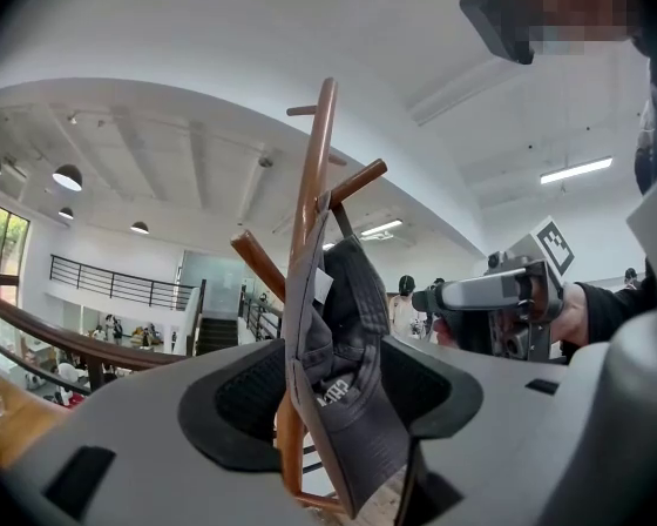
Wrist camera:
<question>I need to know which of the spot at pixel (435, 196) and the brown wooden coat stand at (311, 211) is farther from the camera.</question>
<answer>spot at pixel (435, 196)</answer>
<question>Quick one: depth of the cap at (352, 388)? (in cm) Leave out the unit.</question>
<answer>18.4</answer>
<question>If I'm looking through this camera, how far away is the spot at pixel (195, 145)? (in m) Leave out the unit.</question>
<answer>2.569</answer>
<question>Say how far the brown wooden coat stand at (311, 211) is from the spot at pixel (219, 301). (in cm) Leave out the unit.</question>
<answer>759.7</answer>
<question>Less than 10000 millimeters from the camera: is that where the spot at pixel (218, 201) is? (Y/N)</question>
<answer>Y</answer>
